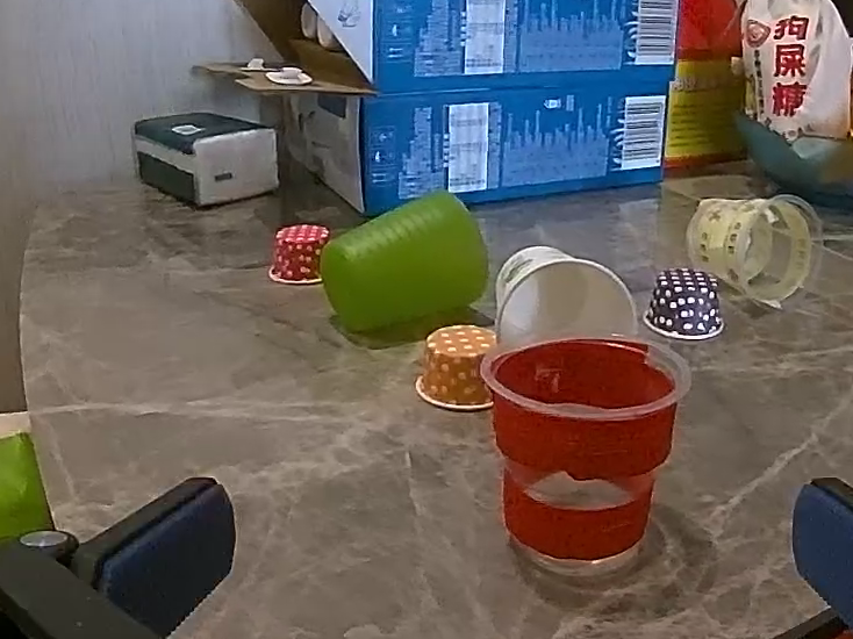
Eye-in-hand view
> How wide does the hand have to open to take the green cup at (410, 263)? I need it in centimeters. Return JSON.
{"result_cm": 6.3}
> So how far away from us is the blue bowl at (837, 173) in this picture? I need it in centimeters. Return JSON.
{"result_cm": 71.9}
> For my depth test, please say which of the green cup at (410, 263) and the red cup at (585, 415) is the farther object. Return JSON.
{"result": "green cup"}
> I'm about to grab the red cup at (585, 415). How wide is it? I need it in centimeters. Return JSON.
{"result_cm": 6.0}
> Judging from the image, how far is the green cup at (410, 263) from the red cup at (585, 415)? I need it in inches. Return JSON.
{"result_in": 9.0}
